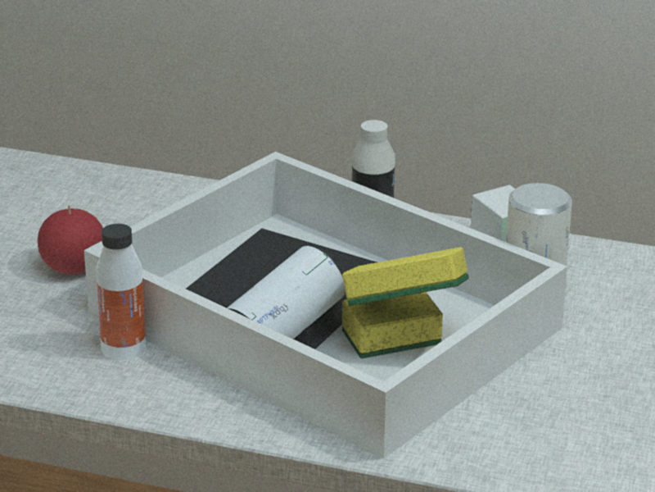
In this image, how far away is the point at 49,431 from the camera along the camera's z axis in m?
1.75

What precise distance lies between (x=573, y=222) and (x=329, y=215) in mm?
515

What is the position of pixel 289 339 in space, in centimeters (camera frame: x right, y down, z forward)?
(-3.6, 9.0, 171.1)

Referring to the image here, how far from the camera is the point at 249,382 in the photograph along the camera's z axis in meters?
1.76

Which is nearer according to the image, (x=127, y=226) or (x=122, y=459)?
(x=127, y=226)

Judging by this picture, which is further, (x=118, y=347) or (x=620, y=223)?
(x=620, y=223)

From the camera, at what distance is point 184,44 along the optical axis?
97.01 inches

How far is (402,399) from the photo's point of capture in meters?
1.66

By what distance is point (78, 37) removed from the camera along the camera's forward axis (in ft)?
8.23

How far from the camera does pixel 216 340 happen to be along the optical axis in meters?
1.77

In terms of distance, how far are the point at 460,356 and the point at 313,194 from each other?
373 mm

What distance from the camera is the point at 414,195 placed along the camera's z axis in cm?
246.9

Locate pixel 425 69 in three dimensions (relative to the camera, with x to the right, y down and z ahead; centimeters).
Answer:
(13.0, -23.4, 237.2)

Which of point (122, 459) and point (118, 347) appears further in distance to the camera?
point (122, 459)

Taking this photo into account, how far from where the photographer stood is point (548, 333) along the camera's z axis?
72.87 inches

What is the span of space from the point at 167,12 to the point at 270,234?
1.925ft

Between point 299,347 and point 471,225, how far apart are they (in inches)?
15.79

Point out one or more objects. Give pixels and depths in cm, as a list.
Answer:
- sponge (405, 276): 175.9 cm
- can (294, 293): 178.0 cm
